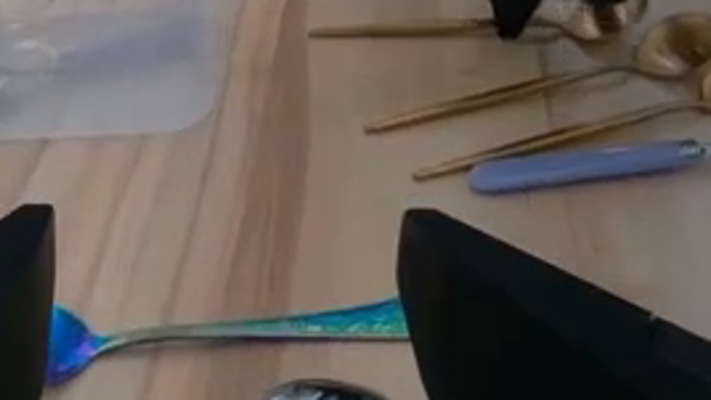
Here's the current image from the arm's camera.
When pixel (163, 276) and pixel (518, 88) are compared by camera distance, the farther is pixel (518, 88).
Of pixel (513, 170) and pixel (523, 348), the camera is farther from pixel (513, 170).
As the crow flies, pixel (484, 361) to pixel (627, 178) is 33 cm.
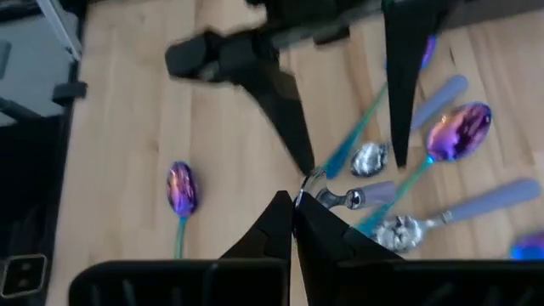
When pixel (269, 223) and pixel (445, 93) are compared by camera distance, the farther is pixel (445, 93).
Of pixel (440, 239) and pixel (185, 144), the camera is farther from pixel (185, 144).
As the crow flies, pixel (459, 81) to pixel (440, 239) is 17 cm.
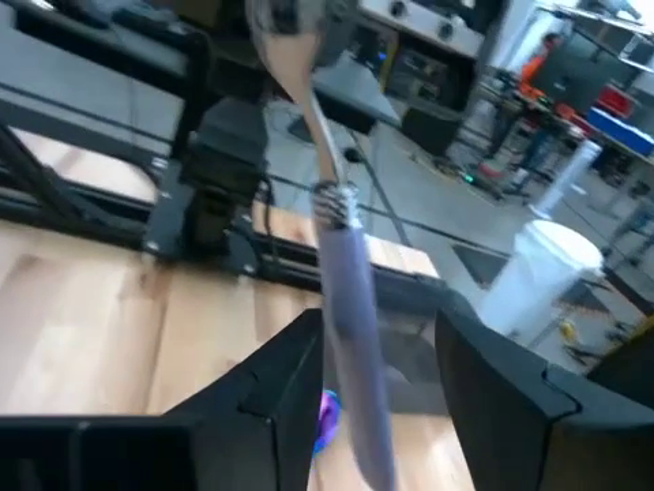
When pixel (493, 109) and pixel (398, 428) are compared by camera distance, the farther is pixel (493, 109).
Of pixel (451, 171) and pixel (0, 259), the camera is farther from pixel (451, 171).
As the crow flies, pixel (608, 216) to pixel (0, 259) is 584 cm.
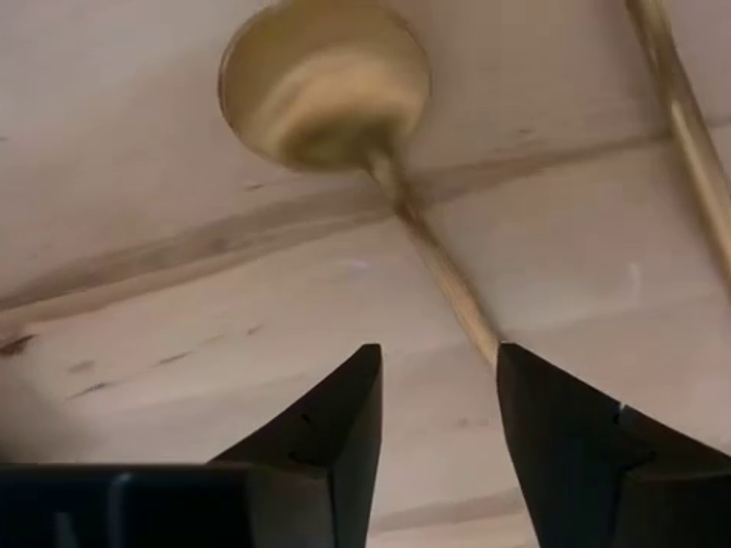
When pixel (369, 163) and pixel (235, 364) are compared by camera distance, the farther is pixel (235, 364).
Of pixel (185, 140) and pixel (226, 433), the camera is farther from pixel (226, 433).
As the crow flies, pixel (555, 226) to pixel (226, 433) is 13 cm.
